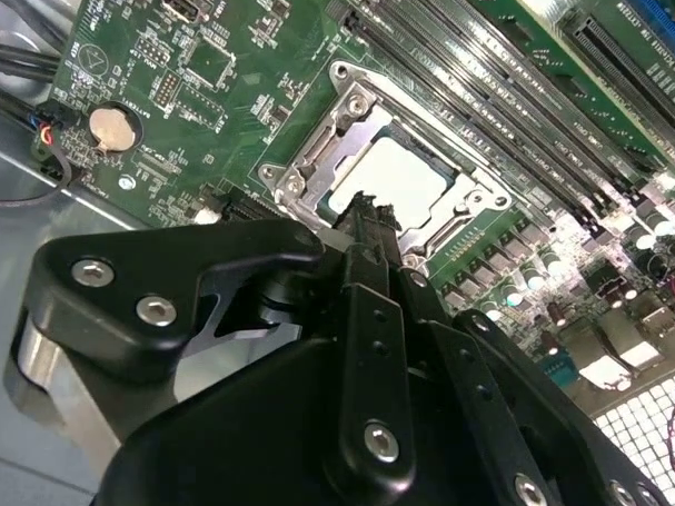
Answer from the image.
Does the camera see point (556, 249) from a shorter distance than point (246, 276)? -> No.
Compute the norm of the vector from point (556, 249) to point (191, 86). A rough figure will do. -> 19 cm.
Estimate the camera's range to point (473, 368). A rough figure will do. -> 9 cm.
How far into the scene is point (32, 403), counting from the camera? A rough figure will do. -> 8 cm.
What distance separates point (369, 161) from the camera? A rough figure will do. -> 19 cm.
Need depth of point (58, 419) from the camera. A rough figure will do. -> 8 cm.
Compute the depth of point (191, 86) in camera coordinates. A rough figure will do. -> 18 cm.
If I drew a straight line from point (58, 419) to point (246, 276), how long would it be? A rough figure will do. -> 4 cm.
